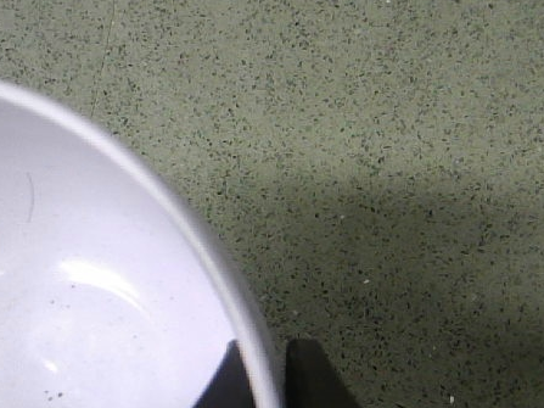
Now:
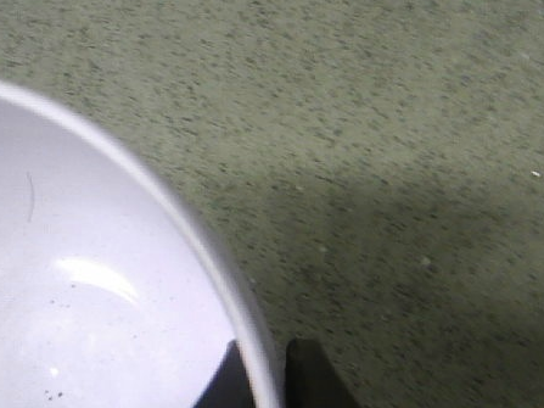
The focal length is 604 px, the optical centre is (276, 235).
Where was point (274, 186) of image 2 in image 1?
[286, 189]
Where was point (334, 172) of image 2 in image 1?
[348, 174]
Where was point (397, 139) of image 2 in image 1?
[414, 143]
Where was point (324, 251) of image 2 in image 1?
[334, 255]
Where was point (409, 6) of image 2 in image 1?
[432, 6]
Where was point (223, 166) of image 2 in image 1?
[234, 163]
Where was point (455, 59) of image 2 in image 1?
[478, 62]
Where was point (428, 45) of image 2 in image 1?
[451, 47]
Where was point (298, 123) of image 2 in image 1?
[313, 122]
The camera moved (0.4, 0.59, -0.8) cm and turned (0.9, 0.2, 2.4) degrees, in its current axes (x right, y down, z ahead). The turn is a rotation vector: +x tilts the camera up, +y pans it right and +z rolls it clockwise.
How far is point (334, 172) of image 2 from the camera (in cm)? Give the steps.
Match in image 1: (348, 174)
Lens distortion: small
With the camera's turn undone = (348, 174) rotated by (-0.9, -0.2, -2.4) degrees = (343, 181)
Shift in x = 343 - 334 = 9 px, too small to triangulate
Depth: about 33.1 cm
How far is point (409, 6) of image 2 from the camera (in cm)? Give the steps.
Match in image 1: (432, 6)
Lens distortion: small
With the camera's turn undone = (432, 6) rotated by (-0.9, -0.2, -2.4) degrees = (419, 11)
Shift in x = 419 - 409 = 10 px
Pixels from centre = 419 - 276 = 143 px
Depth = (focal length * move right - pixels from centre * move ahead) / shift = (604 * 0.4 - 143 * (-0.8)) / 10 = (241.6 - (-114.4)) / 10 = 356 / 10 = 35.6 cm
